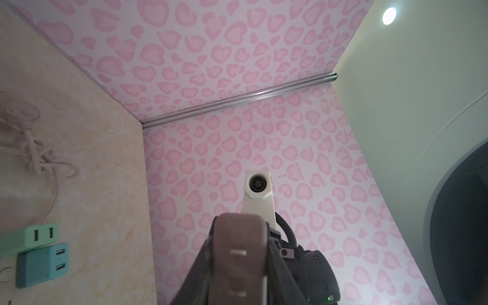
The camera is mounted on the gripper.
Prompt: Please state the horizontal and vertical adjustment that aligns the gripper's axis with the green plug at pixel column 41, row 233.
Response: 25.4 centimeters left; 10.1 centimeters down

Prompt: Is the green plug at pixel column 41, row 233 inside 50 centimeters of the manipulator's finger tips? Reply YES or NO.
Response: YES

